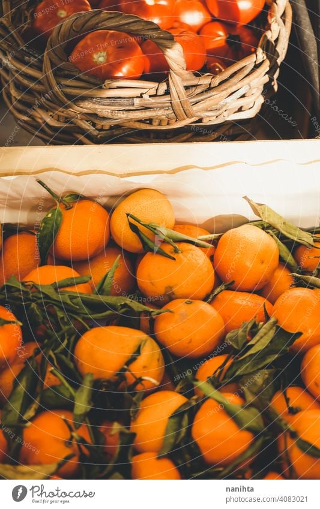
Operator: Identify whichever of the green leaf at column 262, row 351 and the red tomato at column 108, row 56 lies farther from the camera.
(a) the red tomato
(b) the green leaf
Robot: (a)
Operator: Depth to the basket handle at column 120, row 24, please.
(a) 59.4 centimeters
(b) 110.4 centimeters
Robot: (a)
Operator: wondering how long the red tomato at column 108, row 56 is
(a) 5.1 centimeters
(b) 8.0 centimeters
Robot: (b)
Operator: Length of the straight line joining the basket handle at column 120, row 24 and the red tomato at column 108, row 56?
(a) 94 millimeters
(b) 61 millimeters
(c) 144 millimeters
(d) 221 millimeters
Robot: (c)
